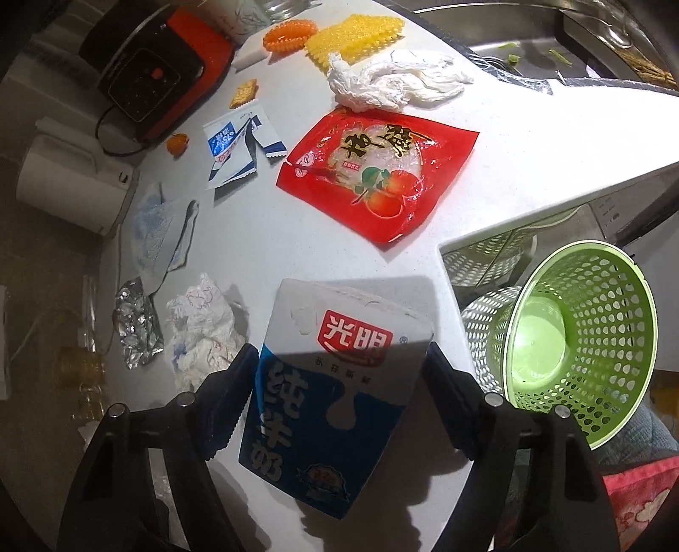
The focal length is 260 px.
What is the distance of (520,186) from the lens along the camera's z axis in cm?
12.1

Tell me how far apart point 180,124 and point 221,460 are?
47.3 cm

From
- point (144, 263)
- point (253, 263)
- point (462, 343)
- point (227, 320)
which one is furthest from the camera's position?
point (144, 263)

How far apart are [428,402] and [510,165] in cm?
14.7

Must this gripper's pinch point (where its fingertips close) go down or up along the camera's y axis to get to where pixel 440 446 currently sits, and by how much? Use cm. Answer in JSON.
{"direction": "down", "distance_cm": 5.5}

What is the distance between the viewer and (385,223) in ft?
0.476

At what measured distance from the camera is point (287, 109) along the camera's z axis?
21.1 centimetres

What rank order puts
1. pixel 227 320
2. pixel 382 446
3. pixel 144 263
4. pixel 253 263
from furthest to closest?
pixel 144 263 > pixel 253 263 > pixel 227 320 > pixel 382 446

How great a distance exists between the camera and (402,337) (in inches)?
3.39

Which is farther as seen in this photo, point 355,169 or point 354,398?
point 355,169

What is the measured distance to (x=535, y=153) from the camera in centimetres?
11.8

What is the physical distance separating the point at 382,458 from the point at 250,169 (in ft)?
0.764

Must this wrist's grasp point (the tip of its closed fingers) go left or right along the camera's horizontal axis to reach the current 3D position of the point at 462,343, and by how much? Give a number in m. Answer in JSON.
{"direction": "right", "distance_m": 0.063}

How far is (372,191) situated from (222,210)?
14.0 cm

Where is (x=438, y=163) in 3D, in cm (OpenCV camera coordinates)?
(5.9, -6.9, 13.7)

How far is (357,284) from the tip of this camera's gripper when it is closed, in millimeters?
41

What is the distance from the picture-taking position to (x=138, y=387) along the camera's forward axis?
23.7 cm

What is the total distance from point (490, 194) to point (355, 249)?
0.089 m

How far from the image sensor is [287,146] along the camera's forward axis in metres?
0.198

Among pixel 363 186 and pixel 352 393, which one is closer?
pixel 352 393

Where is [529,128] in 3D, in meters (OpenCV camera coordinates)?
(0.132, -0.104, 0.121)

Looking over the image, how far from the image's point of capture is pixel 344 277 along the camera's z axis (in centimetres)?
15.4

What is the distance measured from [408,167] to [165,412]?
0.166 metres

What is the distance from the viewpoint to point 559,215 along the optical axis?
119mm

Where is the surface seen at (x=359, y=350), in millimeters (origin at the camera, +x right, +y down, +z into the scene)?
(7, 25, 91)

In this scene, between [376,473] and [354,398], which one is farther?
[376,473]

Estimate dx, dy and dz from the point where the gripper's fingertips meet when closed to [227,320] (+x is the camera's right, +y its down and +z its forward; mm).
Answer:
(-69, -12, 19)
